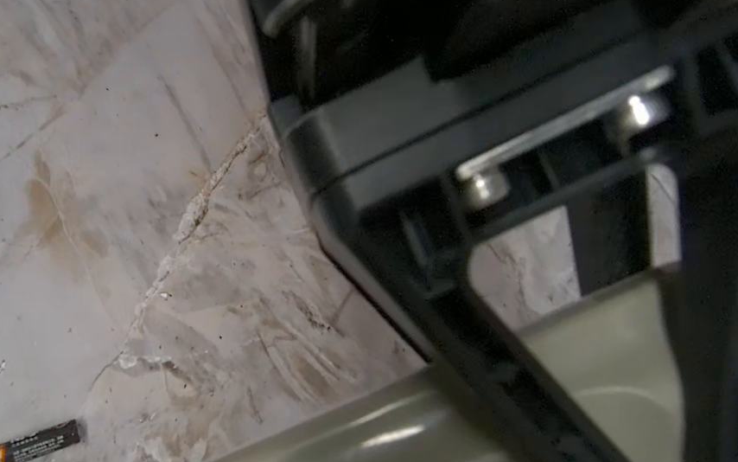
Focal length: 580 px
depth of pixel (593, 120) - 9 centimetres.
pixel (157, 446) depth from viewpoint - 26 centimetres.
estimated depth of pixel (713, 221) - 9 centimetres.
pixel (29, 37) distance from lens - 28 centimetres.
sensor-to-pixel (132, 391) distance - 26 centimetres.
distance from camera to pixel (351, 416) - 10 centimetres.
